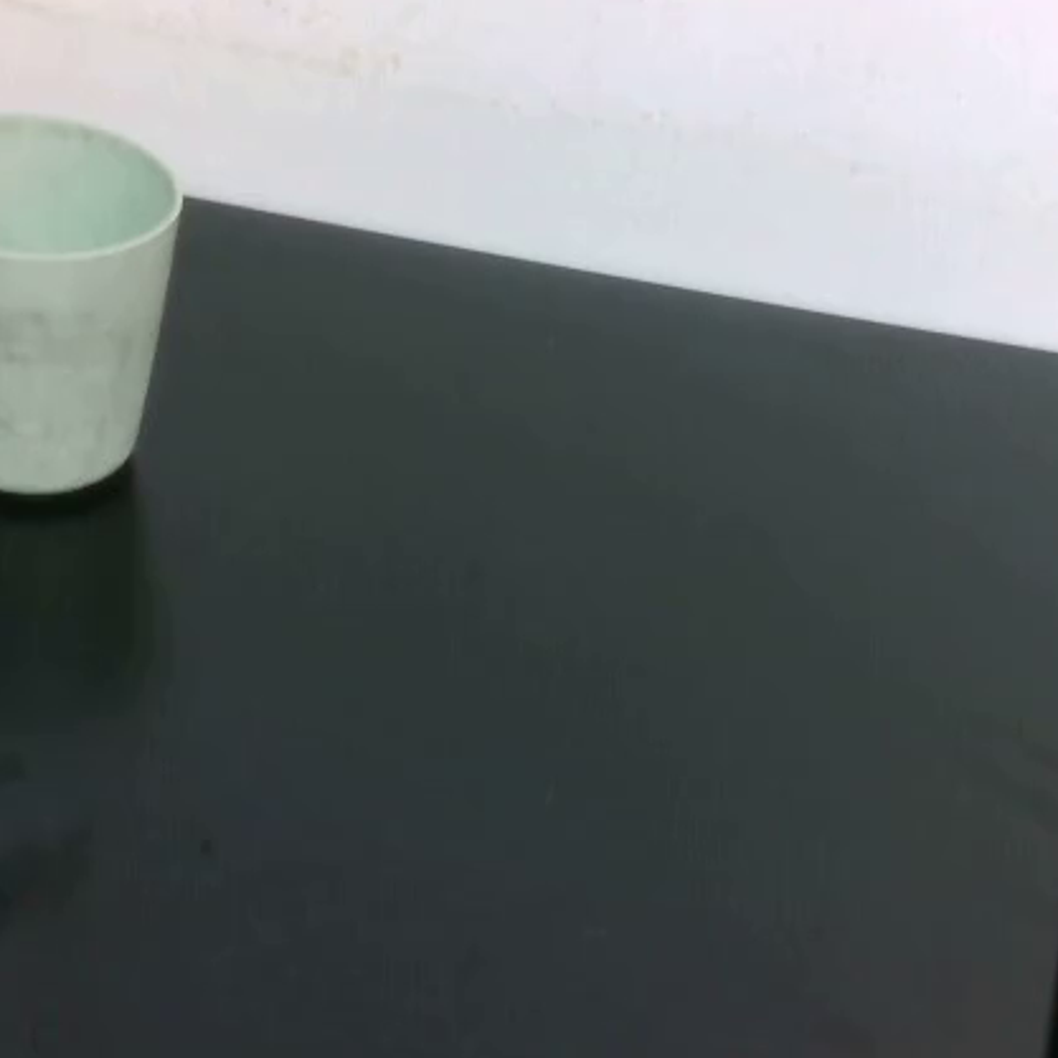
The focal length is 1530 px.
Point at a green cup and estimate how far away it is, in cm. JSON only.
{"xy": [24, 293], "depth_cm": 39.9}
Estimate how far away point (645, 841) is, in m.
0.403
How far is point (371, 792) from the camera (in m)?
0.395
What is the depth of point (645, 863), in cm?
39.7
